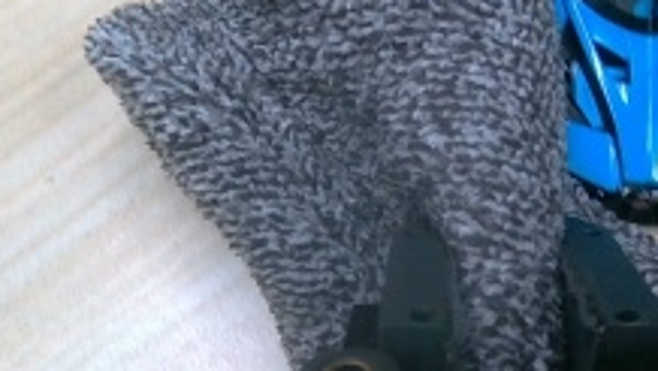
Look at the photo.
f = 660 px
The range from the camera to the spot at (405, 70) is 84 millimetres.
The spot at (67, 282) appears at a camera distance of 136 millimetres.
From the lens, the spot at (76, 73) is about 150 millimetres away.
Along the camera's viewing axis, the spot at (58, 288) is 136 millimetres out.
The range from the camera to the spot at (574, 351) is 67 millimetres.
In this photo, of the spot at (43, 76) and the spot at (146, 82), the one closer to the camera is the spot at (146, 82).
